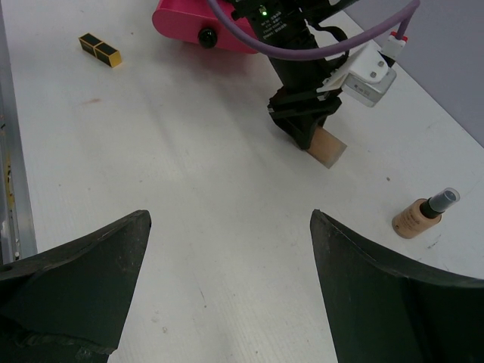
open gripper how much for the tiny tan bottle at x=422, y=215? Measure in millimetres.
36 mm.
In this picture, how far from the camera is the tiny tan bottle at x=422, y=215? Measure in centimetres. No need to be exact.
37 cm.
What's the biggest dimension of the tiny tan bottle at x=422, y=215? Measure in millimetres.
95 mm.
